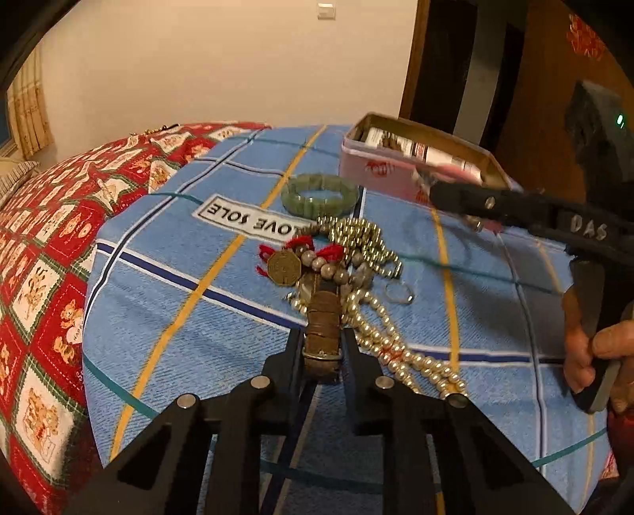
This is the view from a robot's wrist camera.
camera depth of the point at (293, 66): 900 millimetres
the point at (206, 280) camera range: 135 millimetres
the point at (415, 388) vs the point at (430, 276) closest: The point at (415, 388)
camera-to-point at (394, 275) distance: 158 millimetres
